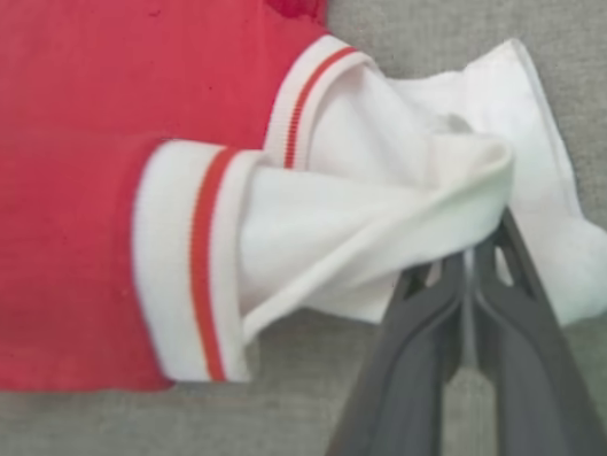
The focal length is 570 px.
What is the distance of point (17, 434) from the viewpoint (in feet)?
0.596

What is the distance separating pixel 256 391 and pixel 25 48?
184 mm

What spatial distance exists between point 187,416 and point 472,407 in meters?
0.073

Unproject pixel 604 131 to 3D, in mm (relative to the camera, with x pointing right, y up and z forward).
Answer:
(71, 23, 122)

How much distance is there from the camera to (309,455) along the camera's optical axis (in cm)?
13.5

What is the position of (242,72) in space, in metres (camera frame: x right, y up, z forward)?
(-0.018, 0.048, 0.179)

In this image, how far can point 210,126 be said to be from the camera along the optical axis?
0.175 meters

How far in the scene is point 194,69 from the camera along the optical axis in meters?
0.194

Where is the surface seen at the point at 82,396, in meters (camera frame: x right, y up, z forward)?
(-0.057, -0.045, 0.175)

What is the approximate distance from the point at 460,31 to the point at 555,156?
0.055 m

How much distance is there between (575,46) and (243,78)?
3.88 inches

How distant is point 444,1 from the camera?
0.525 ft

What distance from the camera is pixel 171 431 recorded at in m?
0.156

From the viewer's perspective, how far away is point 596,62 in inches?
5.06

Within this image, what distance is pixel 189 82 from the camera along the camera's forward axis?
19.2cm

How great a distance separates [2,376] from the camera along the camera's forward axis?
14.8cm
